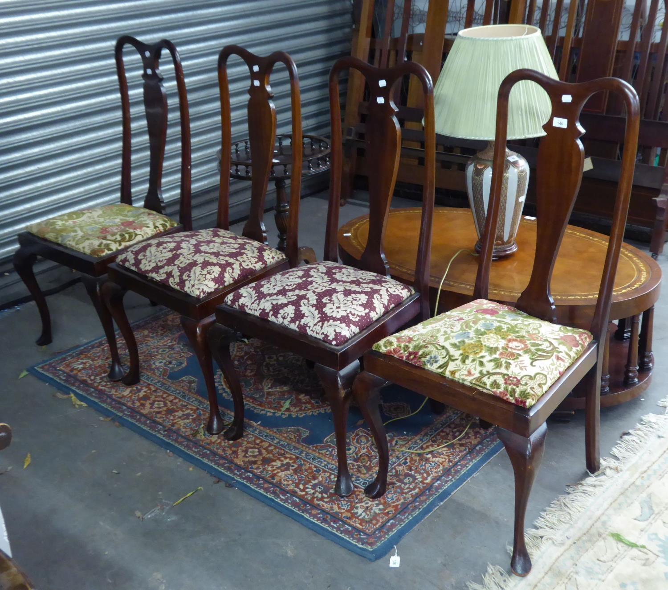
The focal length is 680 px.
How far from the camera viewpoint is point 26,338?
283 centimetres

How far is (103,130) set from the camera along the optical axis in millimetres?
3346

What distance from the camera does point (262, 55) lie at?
4148mm

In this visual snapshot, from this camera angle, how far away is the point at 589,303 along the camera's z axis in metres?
1.98

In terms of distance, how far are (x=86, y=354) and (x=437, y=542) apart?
63.2 inches

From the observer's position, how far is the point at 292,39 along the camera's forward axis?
4.24 metres

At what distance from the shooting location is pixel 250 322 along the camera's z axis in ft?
6.31

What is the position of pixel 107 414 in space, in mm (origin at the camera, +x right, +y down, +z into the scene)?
(-771, 404, 2324)

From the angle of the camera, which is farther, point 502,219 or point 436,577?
point 502,219

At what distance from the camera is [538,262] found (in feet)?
5.84

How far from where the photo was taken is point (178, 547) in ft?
5.83

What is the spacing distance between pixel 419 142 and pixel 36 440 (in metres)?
2.88

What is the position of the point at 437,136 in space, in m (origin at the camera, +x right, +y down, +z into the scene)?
(0.62, -0.94, 4.06)

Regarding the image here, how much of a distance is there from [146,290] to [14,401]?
687 millimetres

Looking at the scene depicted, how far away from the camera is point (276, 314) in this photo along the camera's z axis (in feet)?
6.15

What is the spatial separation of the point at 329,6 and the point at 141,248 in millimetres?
2815

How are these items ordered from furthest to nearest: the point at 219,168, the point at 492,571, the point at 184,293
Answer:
1. the point at 219,168
2. the point at 184,293
3. the point at 492,571

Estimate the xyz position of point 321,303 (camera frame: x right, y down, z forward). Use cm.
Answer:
(-3, 2, 185)

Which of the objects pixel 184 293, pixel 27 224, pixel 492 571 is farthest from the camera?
pixel 27 224

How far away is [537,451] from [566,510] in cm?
39

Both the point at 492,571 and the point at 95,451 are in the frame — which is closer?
the point at 492,571

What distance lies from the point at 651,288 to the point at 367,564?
1178mm

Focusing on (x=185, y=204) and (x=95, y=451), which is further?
(x=185, y=204)
